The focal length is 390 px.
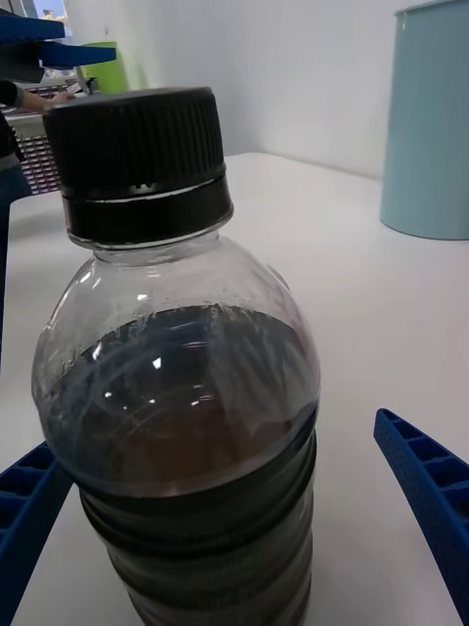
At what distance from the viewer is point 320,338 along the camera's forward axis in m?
0.31

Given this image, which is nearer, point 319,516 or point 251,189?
point 319,516

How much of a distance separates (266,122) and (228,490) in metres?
0.99

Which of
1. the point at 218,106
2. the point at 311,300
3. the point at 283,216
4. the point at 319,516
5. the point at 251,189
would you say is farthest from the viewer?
the point at 218,106

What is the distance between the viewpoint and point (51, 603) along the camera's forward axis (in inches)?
6.53

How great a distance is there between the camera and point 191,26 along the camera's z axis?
3.674 feet

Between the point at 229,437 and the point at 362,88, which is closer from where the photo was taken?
the point at 229,437

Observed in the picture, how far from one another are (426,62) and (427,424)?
0.35 metres

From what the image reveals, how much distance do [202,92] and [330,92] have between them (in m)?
0.77

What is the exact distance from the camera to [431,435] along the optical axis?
0.721ft

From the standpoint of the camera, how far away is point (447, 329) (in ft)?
0.99

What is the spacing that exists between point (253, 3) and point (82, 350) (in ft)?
3.35

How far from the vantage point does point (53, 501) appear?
0.11m

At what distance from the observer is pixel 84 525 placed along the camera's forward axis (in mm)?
193

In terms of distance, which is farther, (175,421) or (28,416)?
(28,416)

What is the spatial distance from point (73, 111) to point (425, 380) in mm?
261

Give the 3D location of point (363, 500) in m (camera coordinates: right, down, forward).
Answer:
(0.067, 0.093, 0.192)

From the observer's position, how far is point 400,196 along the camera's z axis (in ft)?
1.48

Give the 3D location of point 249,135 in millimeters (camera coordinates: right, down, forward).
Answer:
(51, -481, 1019)

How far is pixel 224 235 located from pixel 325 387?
1.016 ft

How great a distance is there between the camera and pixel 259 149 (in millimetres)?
994

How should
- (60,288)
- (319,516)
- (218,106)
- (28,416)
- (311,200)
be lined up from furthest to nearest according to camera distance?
(218,106), (311,200), (60,288), (28,416), (319,516)

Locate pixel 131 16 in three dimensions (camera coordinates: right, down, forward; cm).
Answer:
(-40.4, -122.5, 155.1)
